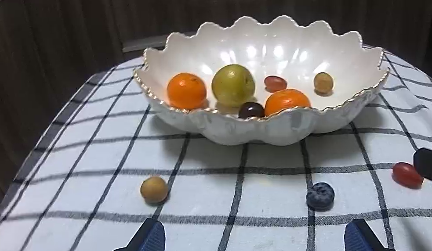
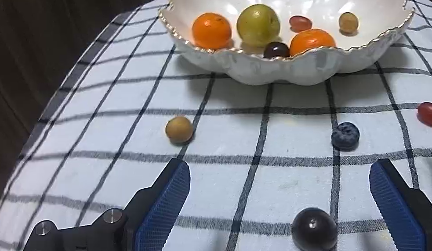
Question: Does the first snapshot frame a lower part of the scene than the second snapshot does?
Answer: no

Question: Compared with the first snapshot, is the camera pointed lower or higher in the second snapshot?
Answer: lower

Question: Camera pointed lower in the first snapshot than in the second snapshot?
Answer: no

